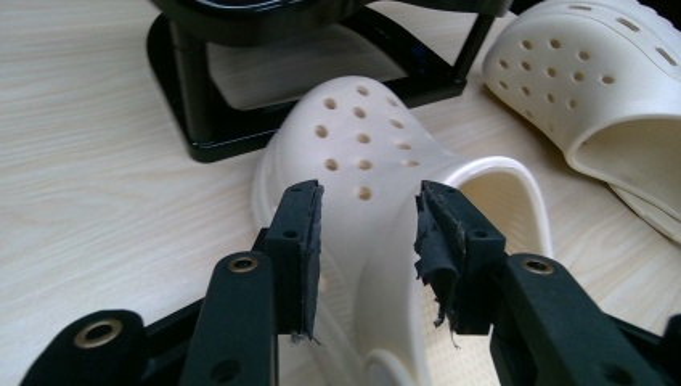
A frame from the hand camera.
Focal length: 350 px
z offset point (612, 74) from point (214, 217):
48 mm
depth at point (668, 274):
250 mm
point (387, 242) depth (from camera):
112 mm
